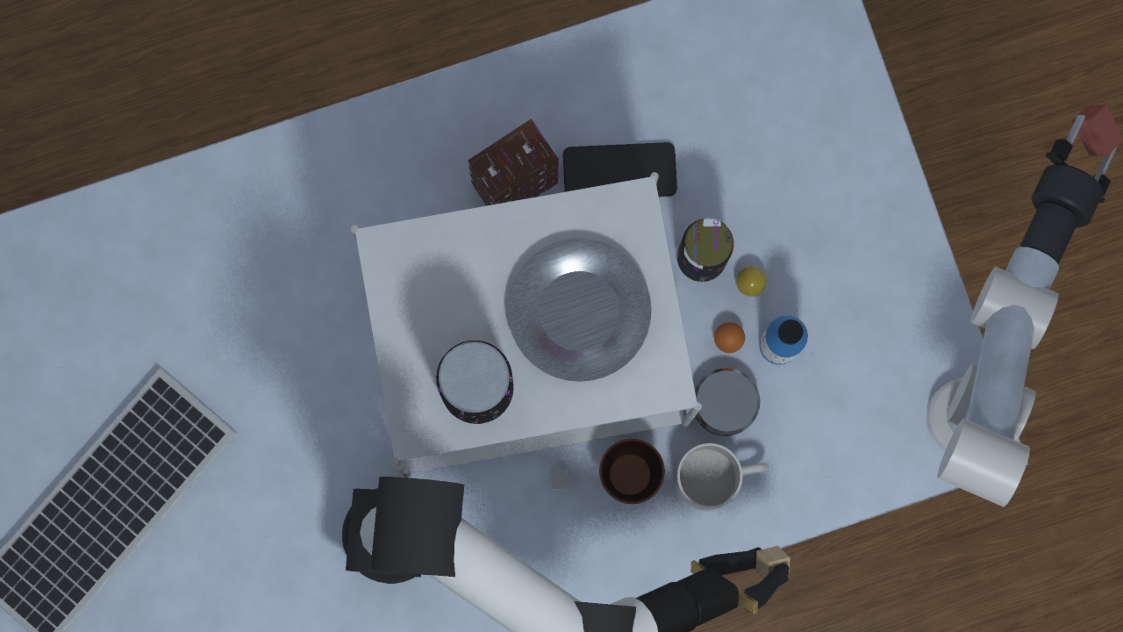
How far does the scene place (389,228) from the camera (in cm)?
292.7

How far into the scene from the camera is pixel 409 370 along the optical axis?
290.7 centimetres

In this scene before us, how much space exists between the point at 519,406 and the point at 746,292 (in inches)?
16.22

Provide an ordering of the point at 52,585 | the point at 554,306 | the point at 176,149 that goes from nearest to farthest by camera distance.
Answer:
the point at 554,306 < the point at 52,585 < the point at 176,149

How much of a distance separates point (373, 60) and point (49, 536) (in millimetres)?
1312

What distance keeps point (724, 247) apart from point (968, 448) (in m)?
0.42

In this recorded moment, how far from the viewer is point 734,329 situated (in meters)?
3.15

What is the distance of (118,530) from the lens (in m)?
3.14

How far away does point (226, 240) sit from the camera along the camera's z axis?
320.1 centimetres

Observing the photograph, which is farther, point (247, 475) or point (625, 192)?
point (247, 475)

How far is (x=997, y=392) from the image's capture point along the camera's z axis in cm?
289.4

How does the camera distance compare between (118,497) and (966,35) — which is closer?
(118,497)

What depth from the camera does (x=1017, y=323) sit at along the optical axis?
2.97m

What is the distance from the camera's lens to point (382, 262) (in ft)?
9.59

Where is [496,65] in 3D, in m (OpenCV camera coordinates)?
(-0.085, -0.326, 3.230)

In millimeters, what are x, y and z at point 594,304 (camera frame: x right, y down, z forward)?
(39, -14, 2914)

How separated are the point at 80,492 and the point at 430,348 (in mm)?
545

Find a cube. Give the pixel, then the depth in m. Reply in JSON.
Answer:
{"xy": [770, 560], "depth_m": 2.925}
